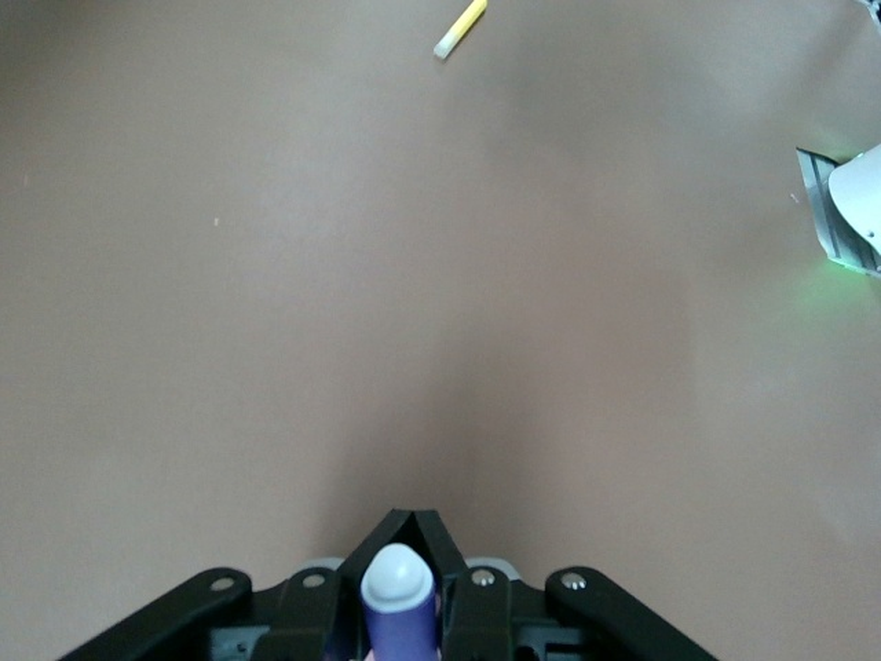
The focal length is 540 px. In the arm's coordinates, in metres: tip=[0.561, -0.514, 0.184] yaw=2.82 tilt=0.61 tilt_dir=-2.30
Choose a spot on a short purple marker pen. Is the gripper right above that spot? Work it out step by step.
Short purple marker pen: pixel (398, 606)
Where the gripper would land: (349, 571)
Gap right in the image ≈ -0.013 m, after correcting for the viewing angle (in raw pixels, the point is right of the landing spot)
Gap up in the image ≈ -0.018 m
Image right, in the arm's axes = (cos(yaw), sin(yaw)) = (cos(2.82), sin(2.82)) = (-0.949, 0.316)
Image up, in the arm's axes = (-sin(yaw), cos(yaw)) = (-0.316, -0.949)
Move = gap right · image right + gap up · image up = -0.013 · (-0.949, 0.316) + (-0.018) · (-0.316, -0.949) = (0.018, 0.013) m
Goal = tip + move = (0.561, -0.514) + (0.018, 0.013) = (0.579, -0.501) m
Distance to move = √(0.018² + 0.013²) = 0.022 m
Lined up (within 0.02 m)? 0.022 ≥ 0.02, so no
